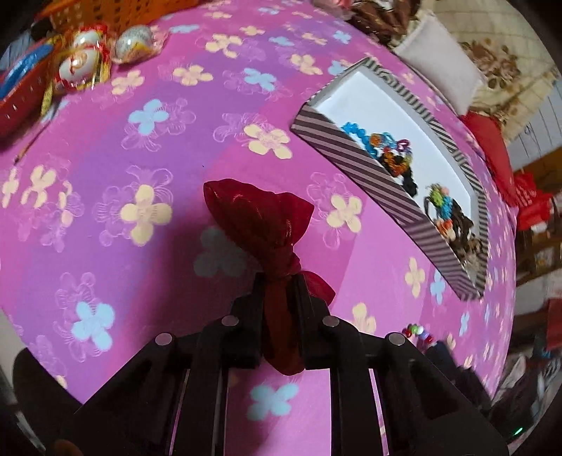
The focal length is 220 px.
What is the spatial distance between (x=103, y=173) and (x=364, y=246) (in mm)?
223

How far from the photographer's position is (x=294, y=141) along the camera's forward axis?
182 mm

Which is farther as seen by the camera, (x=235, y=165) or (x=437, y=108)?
(x=437, y=108)

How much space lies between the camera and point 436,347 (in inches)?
6.14

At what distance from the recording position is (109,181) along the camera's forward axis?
122 mm

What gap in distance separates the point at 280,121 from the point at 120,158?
0.143 m

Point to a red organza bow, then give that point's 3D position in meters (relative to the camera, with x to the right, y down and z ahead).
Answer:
(257, 225), at (-0.010, -0.002, 0.108)

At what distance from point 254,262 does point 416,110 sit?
0.344m

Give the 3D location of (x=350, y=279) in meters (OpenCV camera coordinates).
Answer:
(0.058, 0.040, 0.164)

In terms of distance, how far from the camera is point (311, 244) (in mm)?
161

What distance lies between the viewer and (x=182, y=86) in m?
0.161

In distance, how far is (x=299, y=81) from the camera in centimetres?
21.1

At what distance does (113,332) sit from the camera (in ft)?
0.328

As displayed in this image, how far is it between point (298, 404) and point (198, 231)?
148 mm

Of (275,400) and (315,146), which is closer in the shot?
(275,400)

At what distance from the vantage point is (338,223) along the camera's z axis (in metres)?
0.174

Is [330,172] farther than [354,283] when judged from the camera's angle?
Yes

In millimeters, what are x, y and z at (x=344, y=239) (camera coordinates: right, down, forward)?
(54, 8, 172)
